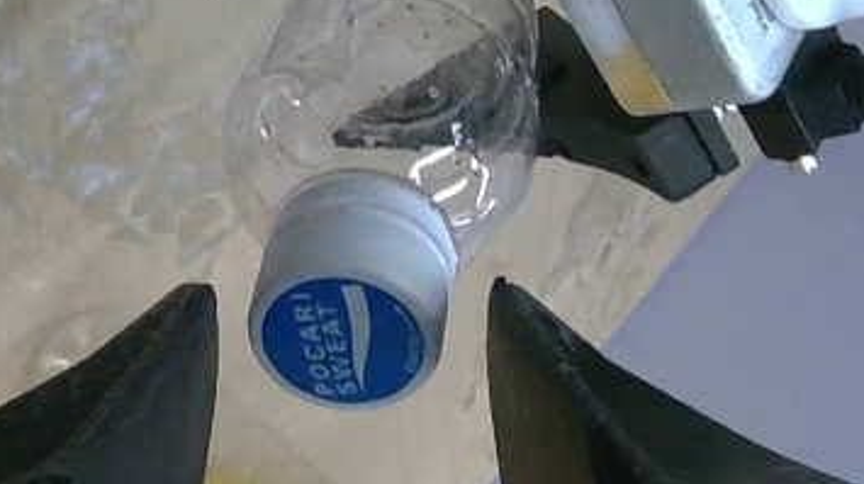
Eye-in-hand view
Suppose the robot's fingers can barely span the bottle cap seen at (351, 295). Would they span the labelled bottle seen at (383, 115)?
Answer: no
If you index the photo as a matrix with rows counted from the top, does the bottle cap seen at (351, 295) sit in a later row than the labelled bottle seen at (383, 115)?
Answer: yes
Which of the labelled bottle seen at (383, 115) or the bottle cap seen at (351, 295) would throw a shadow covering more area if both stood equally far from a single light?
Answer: the labelled bottle
